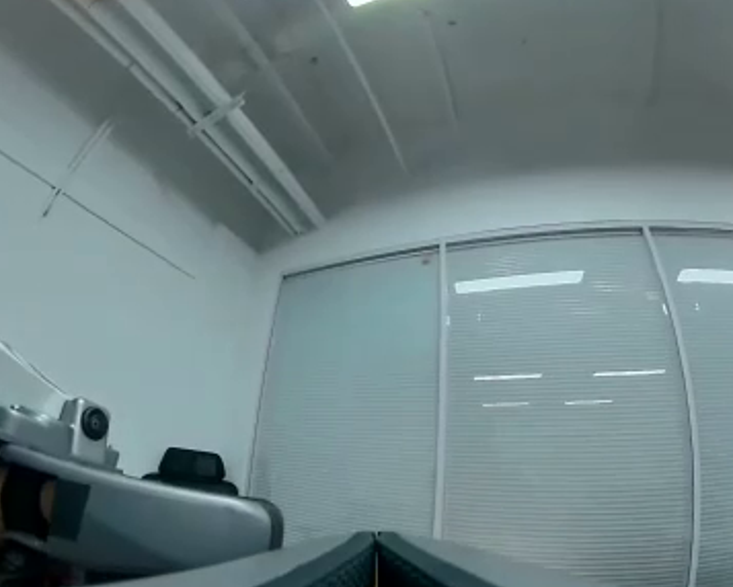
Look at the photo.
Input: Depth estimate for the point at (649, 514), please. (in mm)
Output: Roughly 722mm.
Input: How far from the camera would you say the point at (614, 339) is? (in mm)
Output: Roughly 1138mm.
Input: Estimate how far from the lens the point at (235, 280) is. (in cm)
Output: Roughly 208.1cm.
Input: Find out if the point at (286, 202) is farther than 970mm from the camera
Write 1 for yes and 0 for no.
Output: 1
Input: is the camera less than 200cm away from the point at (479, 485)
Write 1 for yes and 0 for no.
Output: 1
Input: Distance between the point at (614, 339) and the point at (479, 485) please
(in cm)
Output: Roughly 88.0cm.
